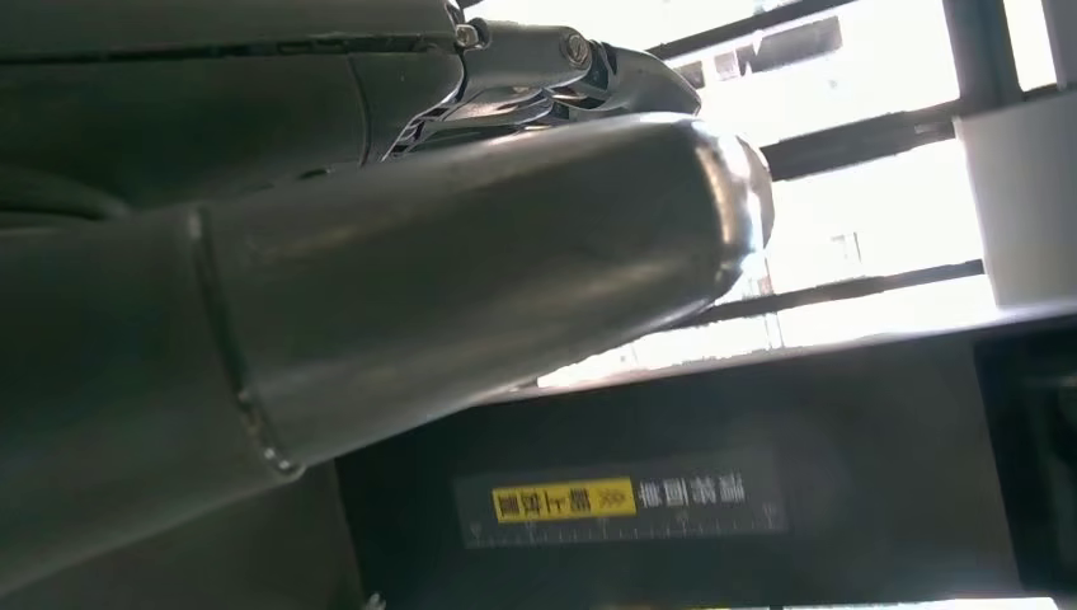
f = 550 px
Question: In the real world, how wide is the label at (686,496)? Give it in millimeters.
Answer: 48

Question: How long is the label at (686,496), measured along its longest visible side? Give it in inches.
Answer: 8.1

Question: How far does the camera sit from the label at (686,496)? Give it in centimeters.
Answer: 32.7

